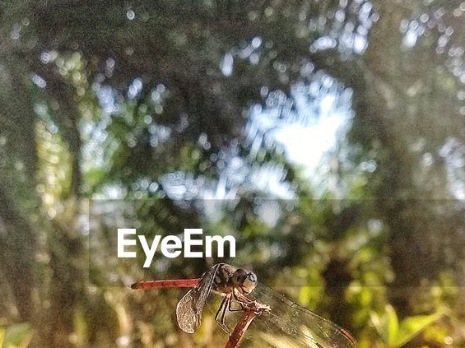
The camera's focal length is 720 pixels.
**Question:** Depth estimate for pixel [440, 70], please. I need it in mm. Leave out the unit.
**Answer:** 442

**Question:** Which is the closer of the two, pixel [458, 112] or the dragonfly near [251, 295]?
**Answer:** dragonfly near [251, 295]

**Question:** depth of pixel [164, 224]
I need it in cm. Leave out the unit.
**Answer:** 40.7

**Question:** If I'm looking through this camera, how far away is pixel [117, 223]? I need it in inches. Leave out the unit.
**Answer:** 15.9

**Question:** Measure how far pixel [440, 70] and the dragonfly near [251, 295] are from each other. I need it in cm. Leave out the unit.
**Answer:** 25.9

